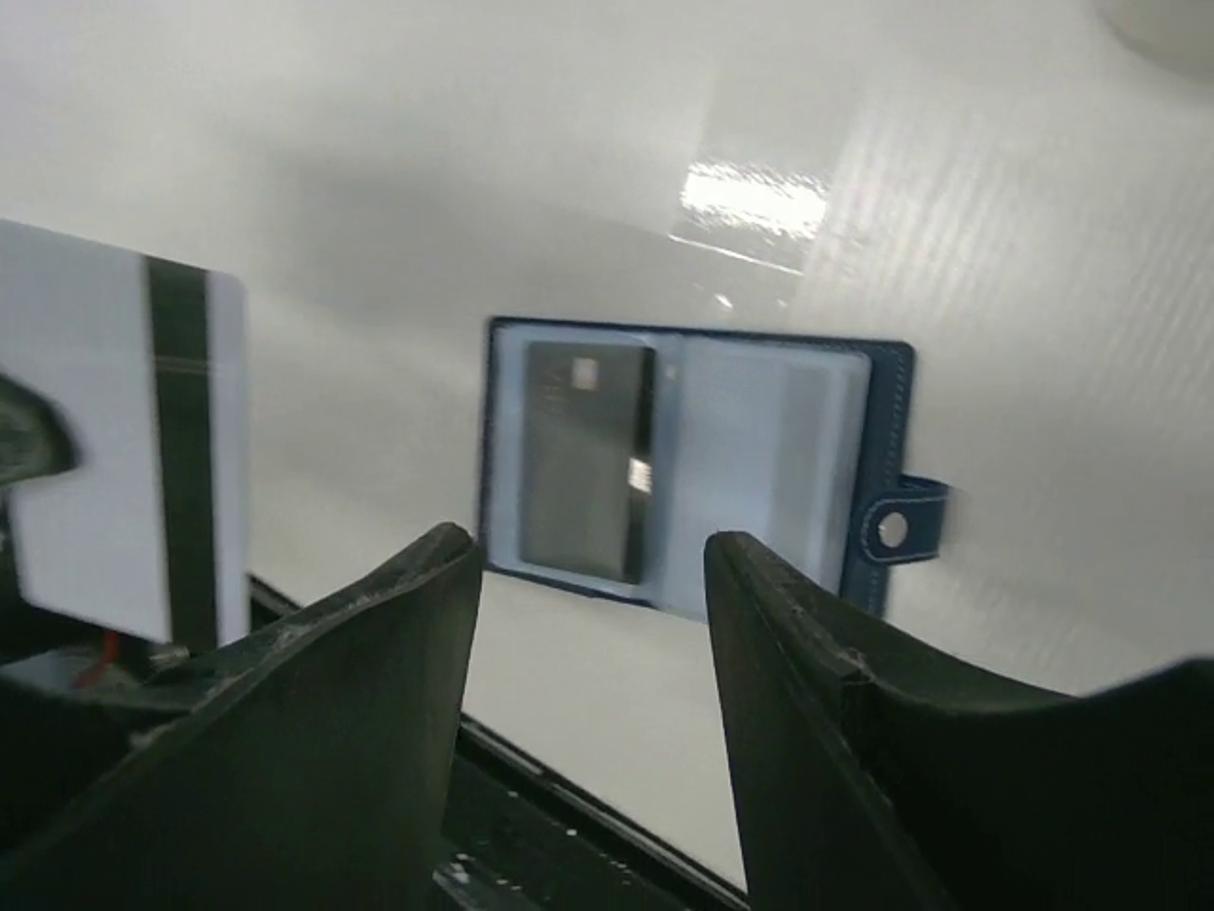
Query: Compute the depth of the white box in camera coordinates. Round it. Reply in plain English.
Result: The depth of the white box is 13 cm.
